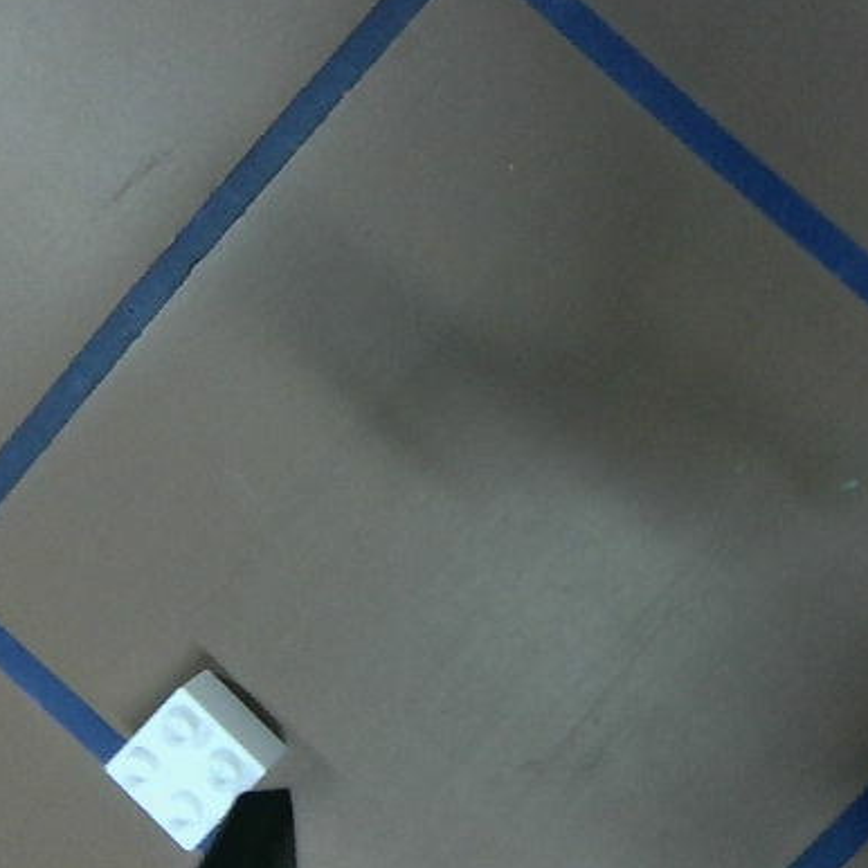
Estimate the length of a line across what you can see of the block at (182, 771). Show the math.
Real size ~ 3.7 cm
Edges: (145, 811), (244, 707)
Size in the image = sqrt((244 - 145)**2 + (811 - 707)**2) = 144 px
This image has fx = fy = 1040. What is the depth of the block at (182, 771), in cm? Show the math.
Distance = focal length * real size / size in the image = 1040 * 3.7 / 144 = 26.7 cm
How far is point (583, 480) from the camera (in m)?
0.240
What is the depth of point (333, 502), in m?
0.247
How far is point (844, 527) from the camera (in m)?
0.236
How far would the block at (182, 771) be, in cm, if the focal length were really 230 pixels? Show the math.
Distance = focal length * real size / size in the image = 230 * 3.7 / 144 = 5.9 cm
